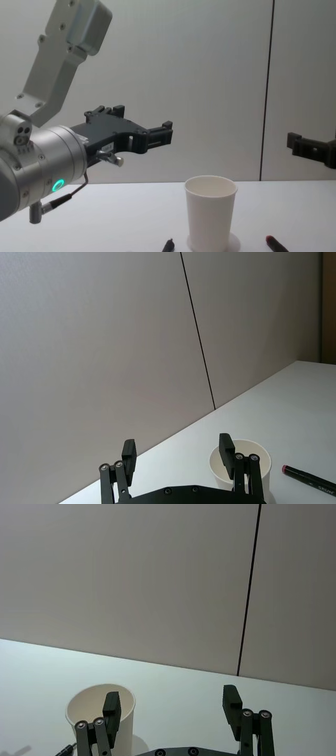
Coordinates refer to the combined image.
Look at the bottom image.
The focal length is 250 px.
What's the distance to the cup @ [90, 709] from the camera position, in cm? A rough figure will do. Its depth is about 37 centimetres.
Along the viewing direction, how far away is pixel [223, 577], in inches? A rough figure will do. It's 19 inches away.
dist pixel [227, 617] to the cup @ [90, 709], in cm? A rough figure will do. It's about 32 centimetres.
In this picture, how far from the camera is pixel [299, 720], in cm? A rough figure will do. Roughly 46 centimetres.
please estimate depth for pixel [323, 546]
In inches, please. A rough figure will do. It's 17 inches away.
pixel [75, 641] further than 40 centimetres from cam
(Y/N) Y.
